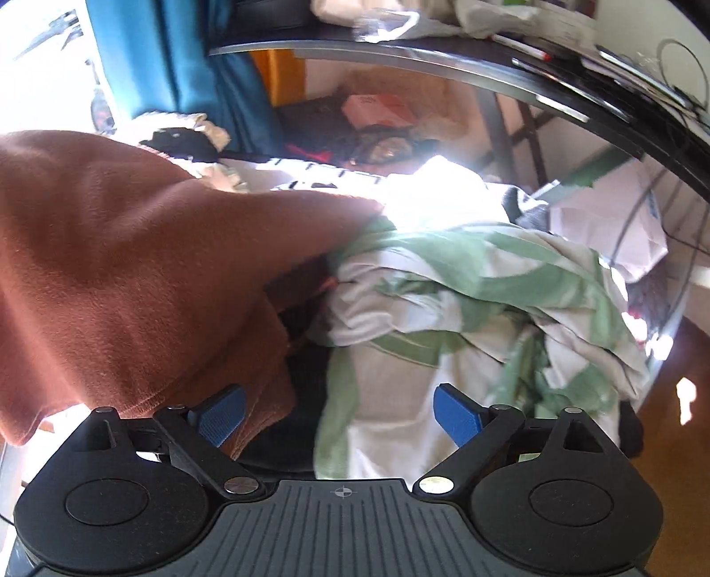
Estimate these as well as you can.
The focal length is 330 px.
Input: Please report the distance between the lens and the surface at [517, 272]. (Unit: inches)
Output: 6.4
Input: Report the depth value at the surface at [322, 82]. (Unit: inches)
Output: 29.0
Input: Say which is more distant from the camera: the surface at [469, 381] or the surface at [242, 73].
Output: surface at [242, 73]
